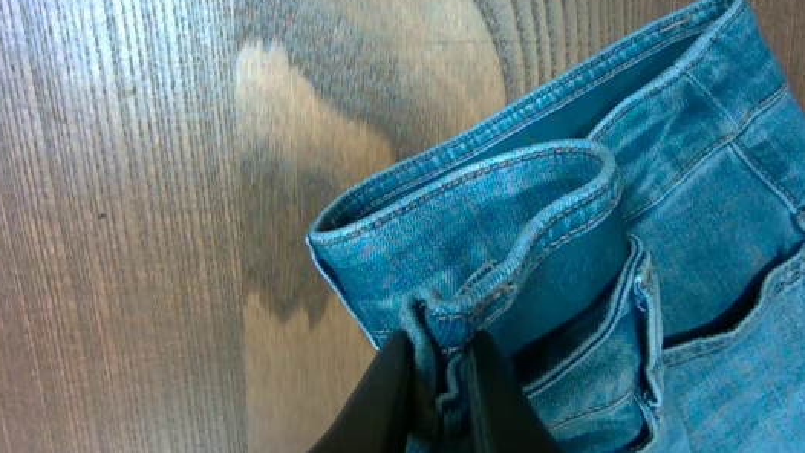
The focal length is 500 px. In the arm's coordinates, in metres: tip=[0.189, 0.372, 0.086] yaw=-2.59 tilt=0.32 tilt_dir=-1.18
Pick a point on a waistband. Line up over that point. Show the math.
Waistband: pixel (415, 193)
Spot straight below the gripper: (429, 231)
Error right in the image ≈ -0.005 m
Error up in the image ≈ 0.016 m
Image right, in the arm's axes = (cos(yaw), sin(yaw)) = (cos(-2.59), sin(-2.59)) = (-0.852, -0.524)
Image up, in the arm's axes = (-sin(yaw), cos(yaw)) = (0.524, -0.852)
Move = error right * image right + error up * image up = -0.005 * (-0.852, -0.524) + 0.016 * (0.524, -0.852) = (0.013, -0.011) m
Target = tip + move = (0.189, 0.372) + (0.013, -0.011) = (0.202, 0.361) m
Distance to move = sqrt(0.013^2 + (-0.011)^2) = 0.017 m
Already lined up (within 0.02 m)? 0.017 < 0.02, so yes
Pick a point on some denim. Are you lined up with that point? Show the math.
Denim: pixel (635, 227)
Spot straight below the gripper: (429, 231)
Error right in the image ≈ 0.080 m
Error up in the image ≈ 0.002 m
Image right, in the arm's axes = (cos(yaw), sin(yaw)) = (cos(-2.59), sin(-2.59)) = (-0.852, -0.524)
Image up, in the arm's axes = (-sin(yaw), cos(yaw)) = (0.524, -0.852)
Move = error right * image right + error up * image up = 0.080 * (-0.852, -0.524) + 0.002 * (0.524, -0.852) = (-0.067, -0.044) m
Target = tip + move = (0.189, 0.372) + (-0.067, -0.044) = (0.122, 0.328) m
Distance to move = sqrt((-0.067)^2 + (-0.044)^2) = 0.080 m
Lined up (within 0.02 m)? 0.080 >= 0.02, so no
